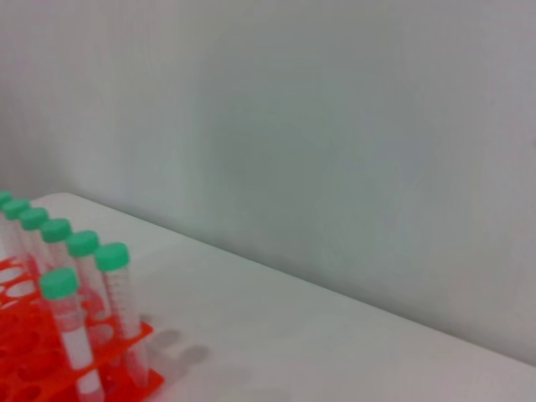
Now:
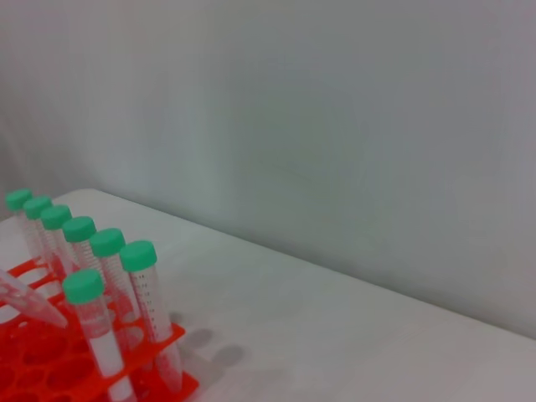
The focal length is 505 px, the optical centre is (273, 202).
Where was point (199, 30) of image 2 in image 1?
[180, 47]
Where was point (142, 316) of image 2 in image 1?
[113, 314]
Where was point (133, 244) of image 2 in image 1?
[108, 245]
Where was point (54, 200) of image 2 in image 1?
[31, 202]
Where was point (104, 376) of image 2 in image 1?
[73, 368]
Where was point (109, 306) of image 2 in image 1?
[81, 303]
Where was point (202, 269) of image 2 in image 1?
[173, 273]
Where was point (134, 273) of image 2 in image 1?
[107, 273]
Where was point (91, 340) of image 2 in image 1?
[63, 334]
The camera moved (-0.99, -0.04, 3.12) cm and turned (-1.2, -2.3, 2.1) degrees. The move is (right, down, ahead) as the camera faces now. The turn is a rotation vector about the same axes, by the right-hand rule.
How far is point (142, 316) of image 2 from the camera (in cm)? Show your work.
Match in image 1: (113, 314)
Lens distortion: small
With the camera's turn undone = (113, 314) rotated by (1.2, 2.3, -2.1) degrees = (140, 307)
Disparity in y = 307 - 316 = -9 px, too small to triangulate
Depth by eye ≈ 37.6 cm
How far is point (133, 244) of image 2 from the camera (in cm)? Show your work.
Match in image 1: (108, 245)
Lens distortion: small
With the camera's turn undone = (108, 245) rotated by (1.2, 2.3, -2.1) degrees = (132, 239)
Disparity in y = 239 - 244 = -5 px, too small to triangulate
Depth by eye ≈ 36.1 cm
